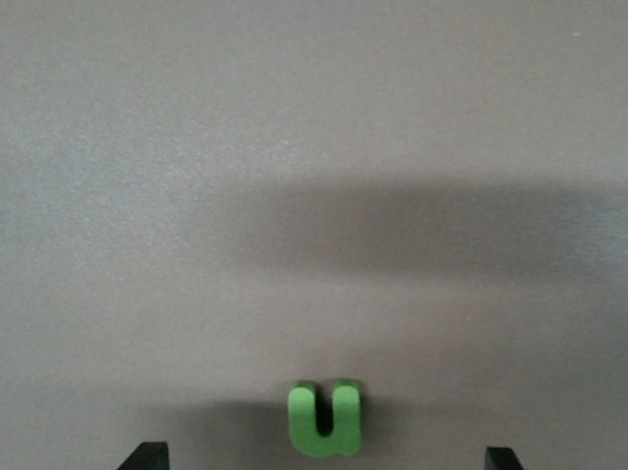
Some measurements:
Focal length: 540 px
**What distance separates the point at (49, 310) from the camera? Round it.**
Depth: 18 centimetres.

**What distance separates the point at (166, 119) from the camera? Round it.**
Depth: 18 centimetres.

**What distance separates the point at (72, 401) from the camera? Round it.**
Depth: 19 centimetres.

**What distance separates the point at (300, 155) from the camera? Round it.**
Depth: 18 centimetres.

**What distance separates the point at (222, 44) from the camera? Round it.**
Depth: 18 centimetres.

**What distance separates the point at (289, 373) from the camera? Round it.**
Depth: 18 centimetres.

